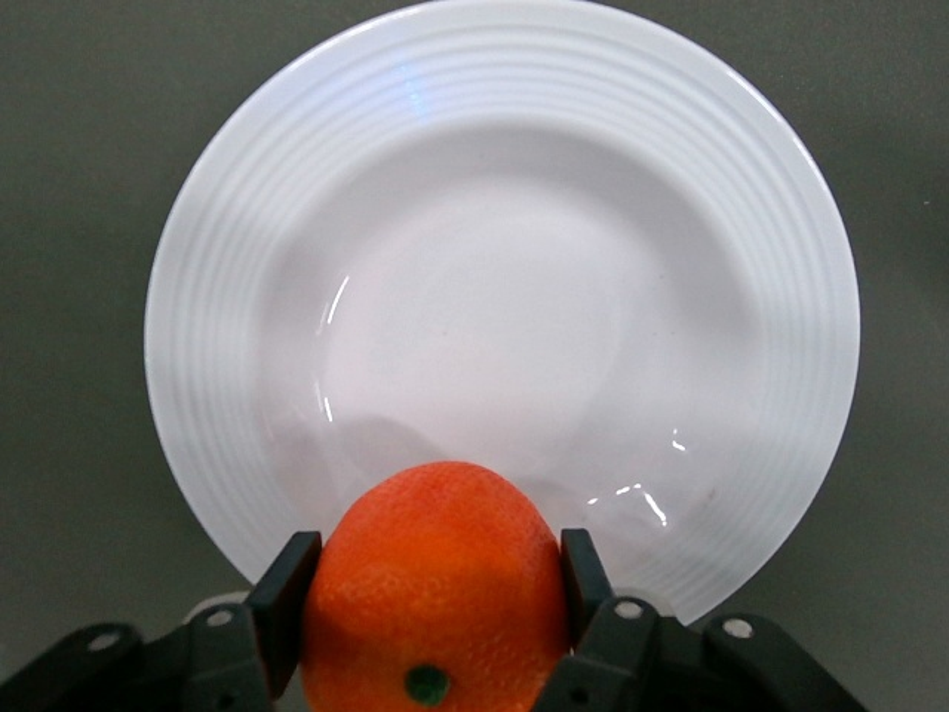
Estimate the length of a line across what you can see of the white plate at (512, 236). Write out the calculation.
Actual span ≈ 21.2 cm
Edges: (154, 265), (858, 333)
Span in pixels = √((858 - 154)² + (333 - 265)²) = 707 px
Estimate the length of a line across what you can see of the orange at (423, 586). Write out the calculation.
Actual span ≈ 5.9 cm
Edges: (312, 586), (562, 586)
Span in pixels = 562 - 312 = 250 px
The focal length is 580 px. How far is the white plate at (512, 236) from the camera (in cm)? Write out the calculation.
Distance = focal length × actual span / span in pixels = 580 × 21.2 / 707 = 17.4 cm
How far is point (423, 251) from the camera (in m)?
0.190
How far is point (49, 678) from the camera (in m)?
0.094
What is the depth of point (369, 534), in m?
0.136
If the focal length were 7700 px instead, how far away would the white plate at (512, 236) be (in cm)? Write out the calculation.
Distance = focal length × actual span / span in pixels = 7700 × 21.2 / 707 = 230.9 cm
